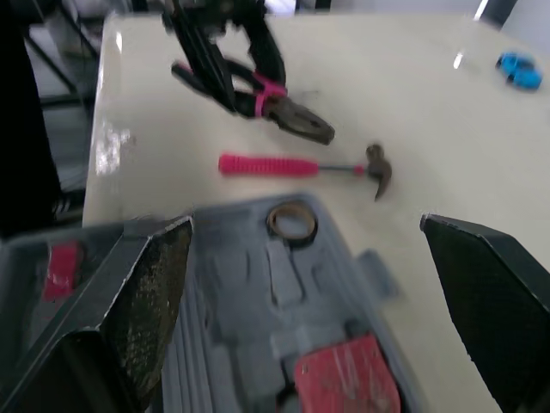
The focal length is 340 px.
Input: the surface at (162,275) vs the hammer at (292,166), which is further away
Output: the hammer at (292,166)
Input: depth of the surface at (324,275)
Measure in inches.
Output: 10.2 inches
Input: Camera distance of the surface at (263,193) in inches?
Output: 12.9 inches
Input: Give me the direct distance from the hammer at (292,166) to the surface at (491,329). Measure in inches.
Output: 10.9 inches
